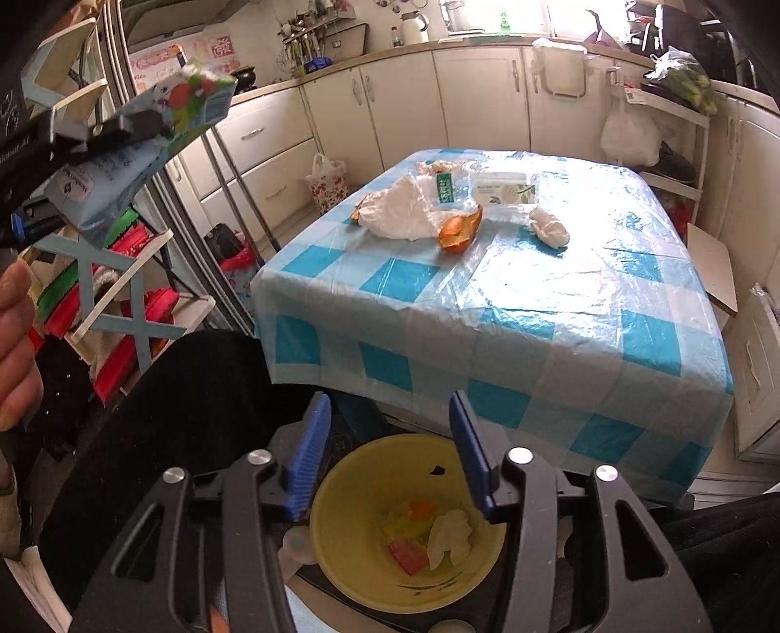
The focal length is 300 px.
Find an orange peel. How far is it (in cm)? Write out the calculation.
Pixel: (461, 229)
Edge pixels: (445, 220), (476, 234)
Span in pixels = sqrt((476 - 445)^2 + (234 - 220)^2) = 34 px
Real span: about 3.3 cm
Depth = focal length * real span / span in pixels = 300 * 3.3 / 34 = 29.1 cm
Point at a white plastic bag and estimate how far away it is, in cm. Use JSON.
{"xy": [400, 212], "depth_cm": 30.7}
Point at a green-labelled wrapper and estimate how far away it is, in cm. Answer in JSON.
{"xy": [444, 188], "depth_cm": 33.0}
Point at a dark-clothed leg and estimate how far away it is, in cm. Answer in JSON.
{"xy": [171, 390], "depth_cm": 23.0}
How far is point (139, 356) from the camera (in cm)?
36.1
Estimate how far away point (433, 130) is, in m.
1.122
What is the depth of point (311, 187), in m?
1.334
